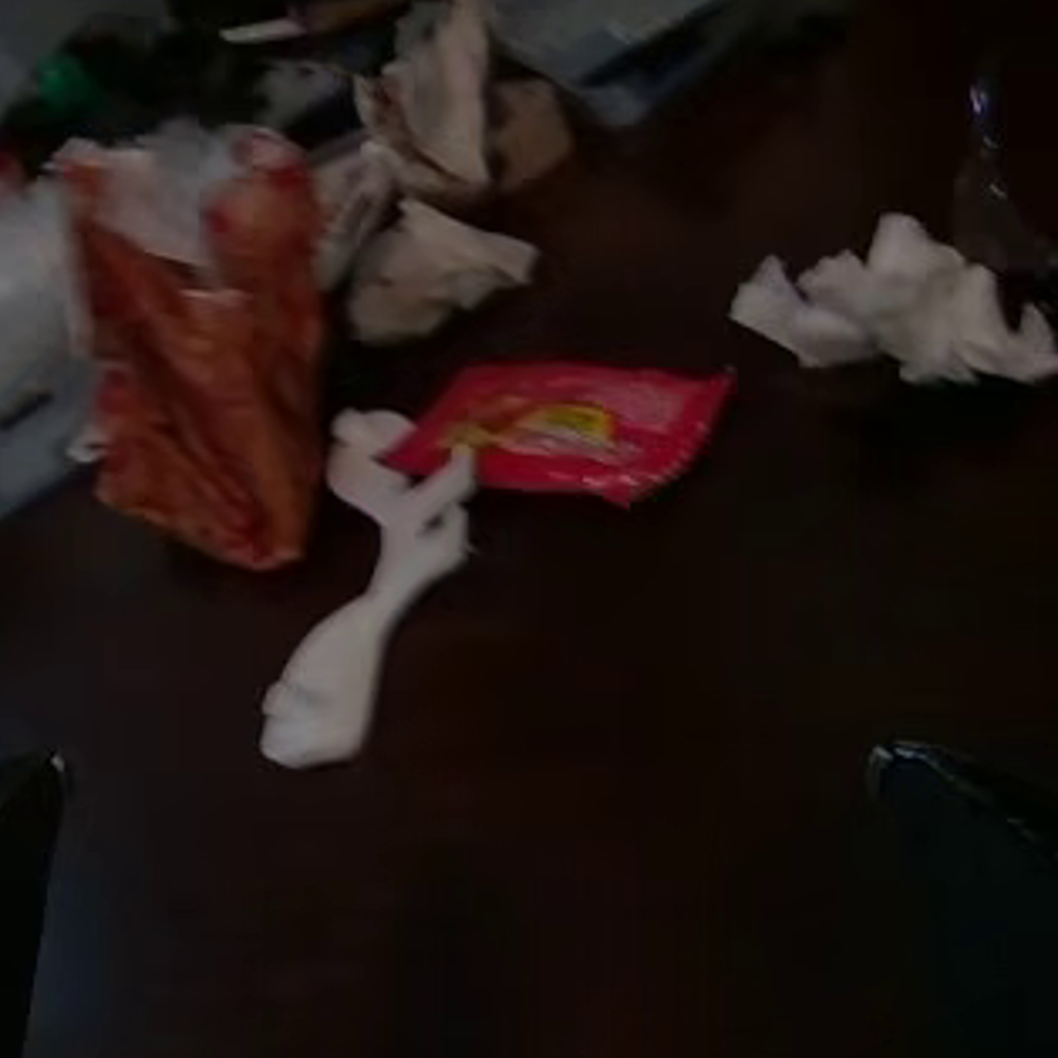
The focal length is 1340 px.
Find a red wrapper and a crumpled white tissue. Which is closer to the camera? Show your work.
Red wrapper: pixel (571, 422), depth ≈ 28.5 cm
Crumpled white tissue: pixel (908, 308), depth ≈ 23.3 cm
Comparison: 23.3 < 28.5
Closer to the camera: crumpled white tissue
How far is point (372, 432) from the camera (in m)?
0.324
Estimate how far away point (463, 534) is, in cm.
27.7
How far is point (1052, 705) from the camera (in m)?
0.183
